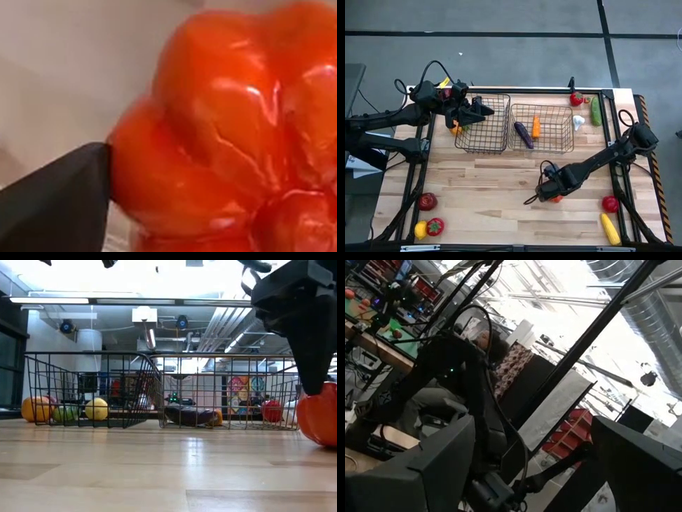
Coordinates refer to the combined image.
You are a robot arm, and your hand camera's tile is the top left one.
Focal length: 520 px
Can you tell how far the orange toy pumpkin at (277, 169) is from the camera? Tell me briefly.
9.8 centimeters.
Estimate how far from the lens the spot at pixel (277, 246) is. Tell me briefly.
Roughly 10.0 centimeters from the viewpoint.
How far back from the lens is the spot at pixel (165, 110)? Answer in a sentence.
I'd estimate 10.3 centimeters.
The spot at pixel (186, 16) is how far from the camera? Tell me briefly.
Roughly 14.8 centimeters from the viewpoint.
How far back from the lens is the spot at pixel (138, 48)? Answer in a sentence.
I'd estimate 15.5 centimeters.
